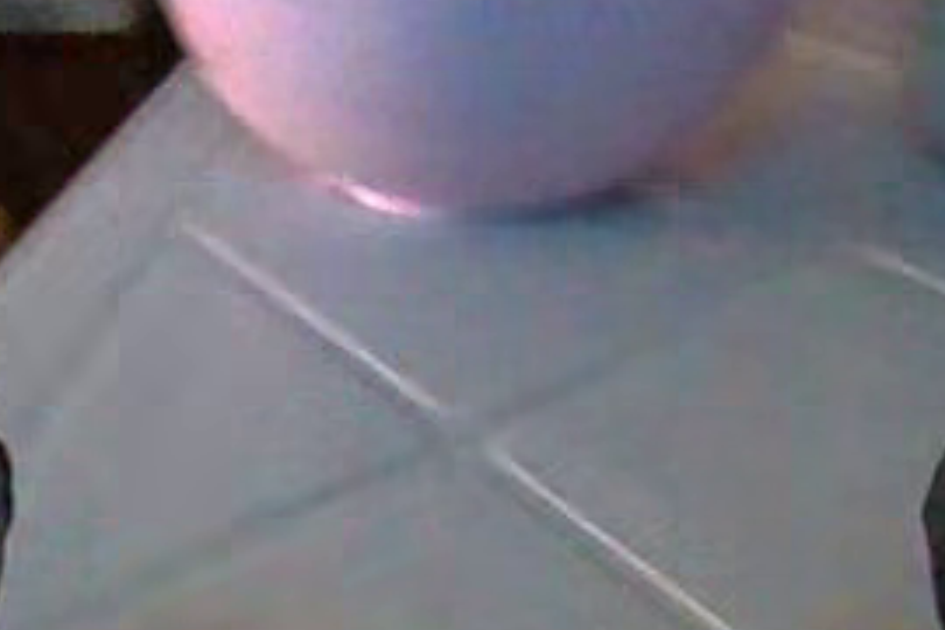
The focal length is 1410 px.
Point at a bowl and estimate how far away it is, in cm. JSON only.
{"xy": [470, 22], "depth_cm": 25.6}
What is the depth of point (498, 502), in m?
0.19
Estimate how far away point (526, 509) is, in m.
0.19
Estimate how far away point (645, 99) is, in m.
0.27
